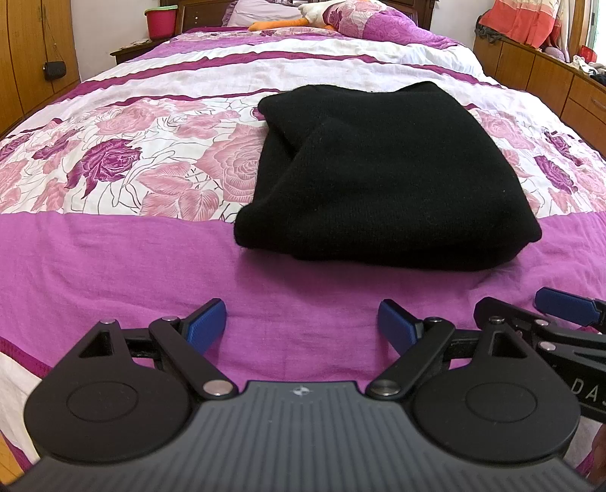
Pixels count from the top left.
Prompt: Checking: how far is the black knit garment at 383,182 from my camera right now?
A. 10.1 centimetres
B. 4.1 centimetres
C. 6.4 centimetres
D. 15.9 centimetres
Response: D.

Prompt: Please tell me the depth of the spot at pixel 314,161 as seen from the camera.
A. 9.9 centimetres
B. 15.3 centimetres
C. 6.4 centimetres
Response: B.

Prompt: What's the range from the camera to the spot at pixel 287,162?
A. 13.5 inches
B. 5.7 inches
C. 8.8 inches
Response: C.

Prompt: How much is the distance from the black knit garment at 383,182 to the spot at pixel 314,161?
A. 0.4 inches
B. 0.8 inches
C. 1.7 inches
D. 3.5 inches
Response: C.

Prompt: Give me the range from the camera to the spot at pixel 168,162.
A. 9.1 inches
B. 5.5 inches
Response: A.

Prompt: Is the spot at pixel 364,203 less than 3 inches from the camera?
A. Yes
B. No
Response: B.

